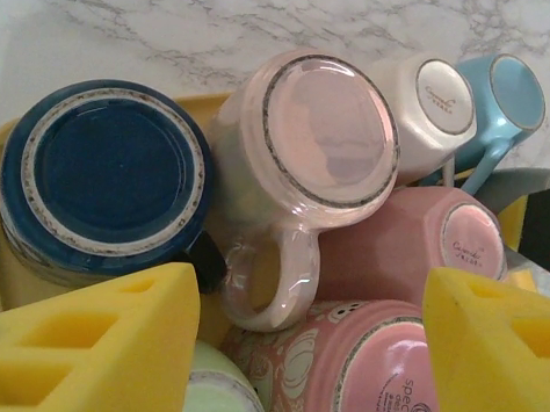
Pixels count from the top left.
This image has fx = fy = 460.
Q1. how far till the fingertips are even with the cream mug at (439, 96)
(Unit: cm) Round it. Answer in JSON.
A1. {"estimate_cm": 17}

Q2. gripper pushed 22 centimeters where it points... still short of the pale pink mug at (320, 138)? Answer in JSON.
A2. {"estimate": false}

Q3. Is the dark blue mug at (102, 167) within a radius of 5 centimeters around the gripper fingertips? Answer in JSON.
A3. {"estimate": false}

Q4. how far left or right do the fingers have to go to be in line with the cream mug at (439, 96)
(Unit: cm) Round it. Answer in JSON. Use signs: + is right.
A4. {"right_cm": 7}

